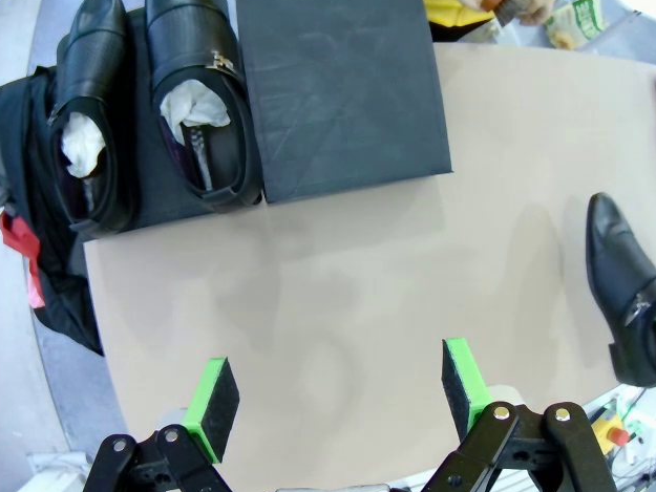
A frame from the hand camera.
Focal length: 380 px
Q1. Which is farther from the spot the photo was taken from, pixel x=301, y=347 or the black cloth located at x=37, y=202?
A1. The black cloth located at x=37, y=202

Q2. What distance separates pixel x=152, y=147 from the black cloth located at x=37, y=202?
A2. 55.6 cm

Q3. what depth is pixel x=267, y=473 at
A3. 44.4 cm

